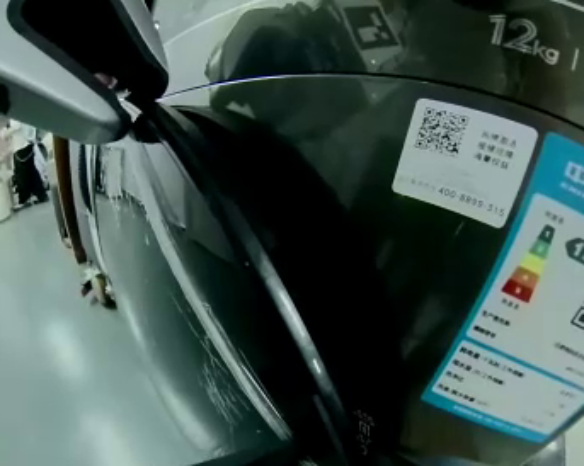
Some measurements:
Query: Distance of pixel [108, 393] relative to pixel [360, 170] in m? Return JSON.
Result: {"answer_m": 1.087}
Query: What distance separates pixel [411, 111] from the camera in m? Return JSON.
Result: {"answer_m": 0.082}
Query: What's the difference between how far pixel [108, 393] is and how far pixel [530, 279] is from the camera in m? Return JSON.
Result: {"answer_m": 0.655}
